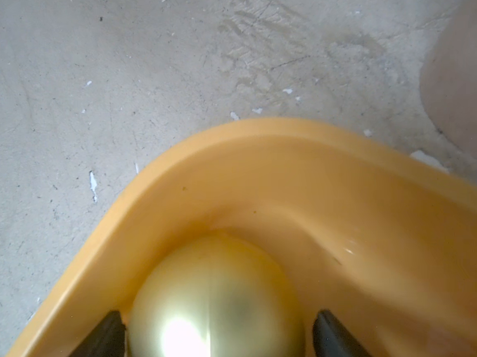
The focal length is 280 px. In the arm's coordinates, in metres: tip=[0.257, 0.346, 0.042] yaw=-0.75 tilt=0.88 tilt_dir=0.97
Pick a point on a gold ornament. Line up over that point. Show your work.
Gold ornament: pixel (215, 349)
Where the gripper would land: (218, 327)
Offset right in the picture: about 0.003 m
Offset up in the picture: about -0.004 m
Picture right, in the arm's axes = (cos(yaw), sin(yaw)) = (cos(-0.75), sin(-0.75)) = (0.732, -0.682)
Picture up, in the arm's axes = (-sin(yaw), cos(yaw)) = (0.682, 0.732)
Move = offset right * picture right + offset up * picture up = 0.003 * (0.732, -0.682) + (-0.004) * (0.682, 0.732) = (-0.001, -0.005) m
Target = tip + move = (0.257, 0.346) + (-0.001, -0.005) = (0.256, 0.341) m
Length of the move = sqrt((-0.001)^2 + (-0.005)^2) = 0.005 m
Lined up before moving (within 0.02 m)? 0.005 < 0.02, so yes
